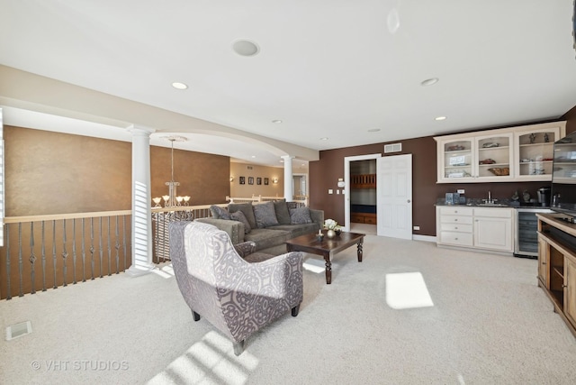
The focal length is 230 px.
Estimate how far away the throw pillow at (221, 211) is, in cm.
395.3
